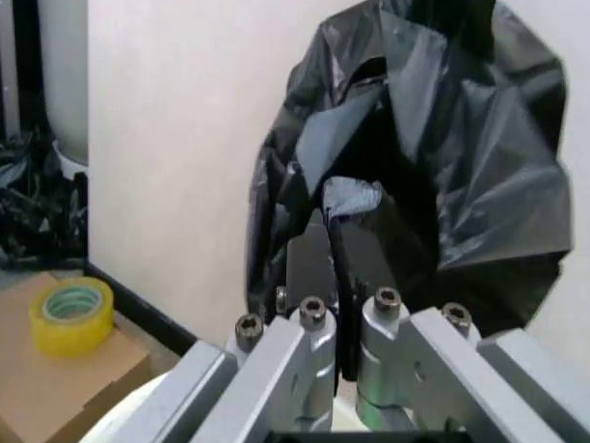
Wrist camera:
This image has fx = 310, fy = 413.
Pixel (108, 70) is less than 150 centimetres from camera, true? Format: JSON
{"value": true}
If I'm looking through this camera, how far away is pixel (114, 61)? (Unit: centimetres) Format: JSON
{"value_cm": 59.1}
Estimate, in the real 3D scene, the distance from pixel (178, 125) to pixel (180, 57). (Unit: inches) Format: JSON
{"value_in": 3.4}
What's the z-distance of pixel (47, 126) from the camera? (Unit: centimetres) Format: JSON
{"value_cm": 98.8}
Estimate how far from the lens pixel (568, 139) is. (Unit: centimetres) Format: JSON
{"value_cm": 34.6}
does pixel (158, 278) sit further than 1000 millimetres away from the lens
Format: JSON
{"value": false}
